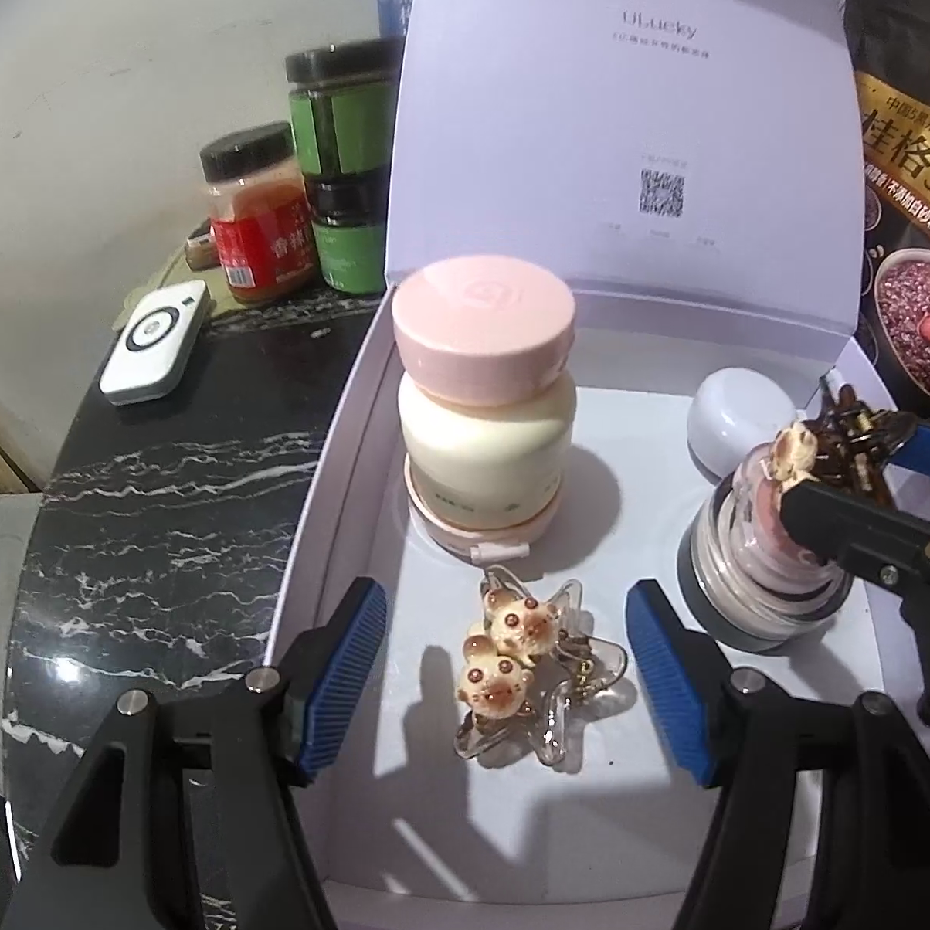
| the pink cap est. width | 0.045 m. |
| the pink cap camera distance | 0.115 m. |
